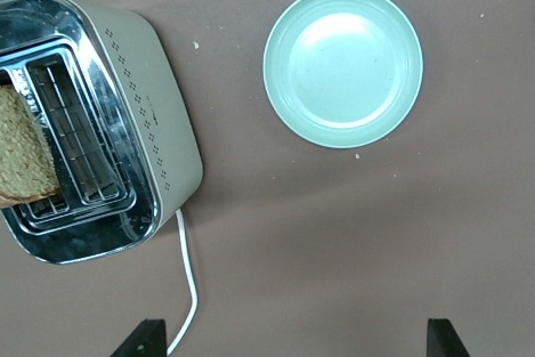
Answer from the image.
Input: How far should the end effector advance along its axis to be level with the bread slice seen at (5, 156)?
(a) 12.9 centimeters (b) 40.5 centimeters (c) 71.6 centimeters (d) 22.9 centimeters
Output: d
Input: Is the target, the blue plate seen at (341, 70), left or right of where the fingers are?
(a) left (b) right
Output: b
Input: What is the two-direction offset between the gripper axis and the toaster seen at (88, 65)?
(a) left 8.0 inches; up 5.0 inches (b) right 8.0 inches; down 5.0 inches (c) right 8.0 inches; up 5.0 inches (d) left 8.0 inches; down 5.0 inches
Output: a
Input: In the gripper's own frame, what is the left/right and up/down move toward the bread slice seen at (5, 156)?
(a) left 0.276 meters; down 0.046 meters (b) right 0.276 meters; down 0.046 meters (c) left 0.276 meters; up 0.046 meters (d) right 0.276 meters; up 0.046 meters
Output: c
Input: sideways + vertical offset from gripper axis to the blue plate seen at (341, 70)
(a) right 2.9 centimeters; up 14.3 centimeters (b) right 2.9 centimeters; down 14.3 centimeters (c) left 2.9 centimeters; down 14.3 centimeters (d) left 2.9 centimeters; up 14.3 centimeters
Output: a
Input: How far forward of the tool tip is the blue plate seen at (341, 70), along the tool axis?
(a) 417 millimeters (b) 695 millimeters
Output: a
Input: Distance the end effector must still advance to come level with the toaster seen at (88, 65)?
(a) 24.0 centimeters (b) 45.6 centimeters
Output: a
